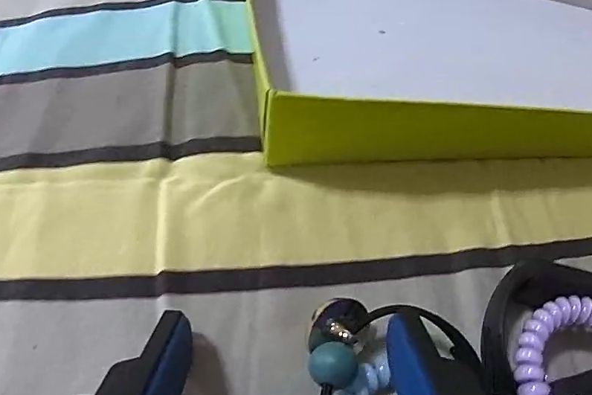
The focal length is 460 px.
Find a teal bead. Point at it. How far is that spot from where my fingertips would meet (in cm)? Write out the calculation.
Where the fingertips would meet: at (286, 321), depth ≈ 13.1 cm
Teal bead: at (332, 364), depth ≈ 11.5 cm
Forward = object depth − fingertip depth = 11.5 − 13.1 = -1.6 cm
Right of the fingertips ≈ 1.2 cm
Down from the fingertips ≈ 0.8 cm
Straight-line distance = √(forward² + right² + down²) = √((-1.6)² + 1.2² + 0.8²) = 2.2 cm
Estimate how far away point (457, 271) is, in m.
0.14
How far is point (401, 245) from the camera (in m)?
0.15
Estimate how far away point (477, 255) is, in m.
0.15
